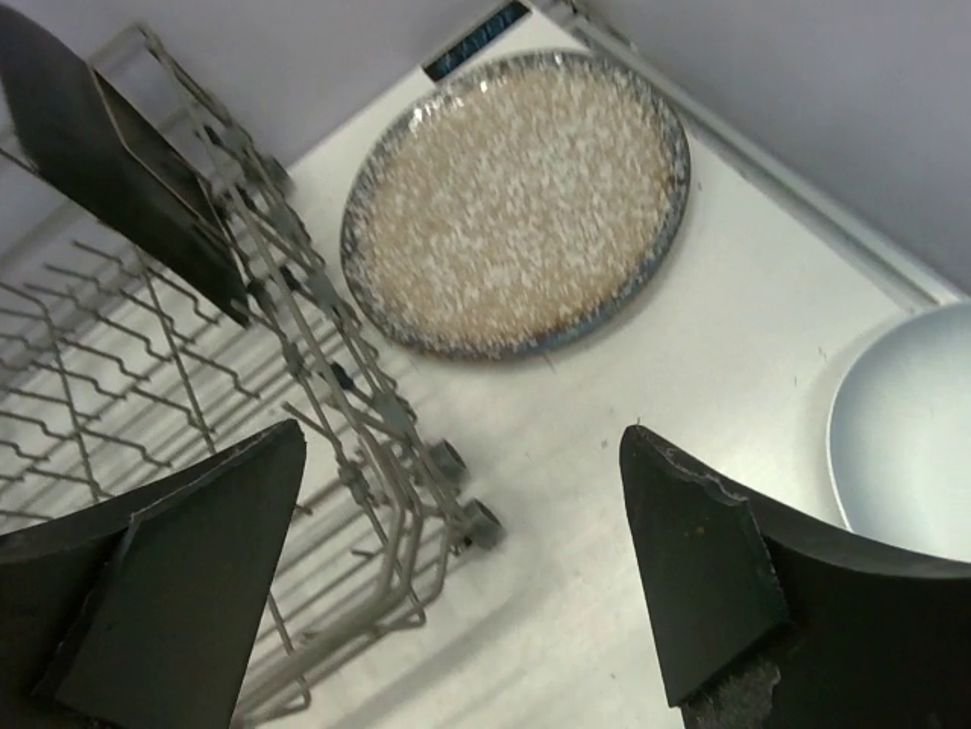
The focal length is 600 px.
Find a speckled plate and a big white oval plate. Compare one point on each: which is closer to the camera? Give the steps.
Speckled plate: at (516, 198), depth ≈ 46.1 cm
Big white oval plate: at (911, 426), depth ≈ 32.1 cm
Depths: 32.1 < 46.1
Closer to the camera: big white oval plate
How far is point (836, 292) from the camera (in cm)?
36.8
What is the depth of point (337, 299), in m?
0.393
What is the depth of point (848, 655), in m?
0.062
